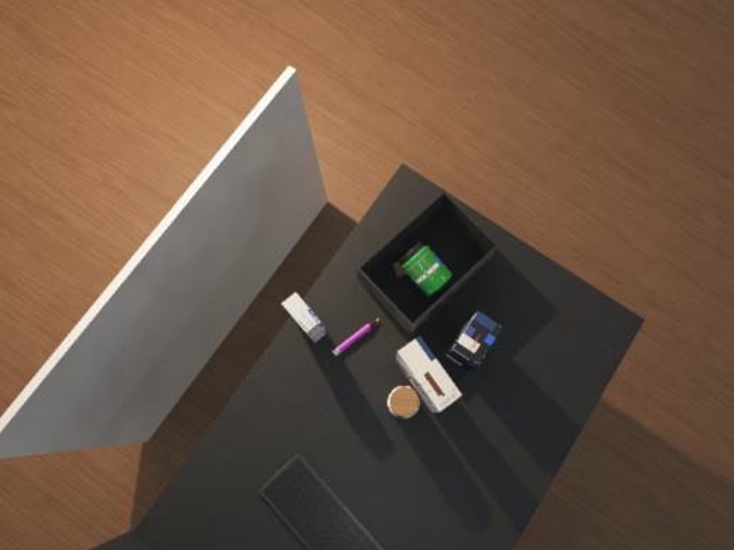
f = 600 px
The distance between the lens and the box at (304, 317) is 1.37 meters.
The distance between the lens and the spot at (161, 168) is 2.58 meters.
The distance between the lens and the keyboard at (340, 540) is 1.41 meters.
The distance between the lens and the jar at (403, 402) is 1.35 meters.
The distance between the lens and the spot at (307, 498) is 1.43 meters.
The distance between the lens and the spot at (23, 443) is 1.51 meters.
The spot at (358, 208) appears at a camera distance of 2.52 meters.
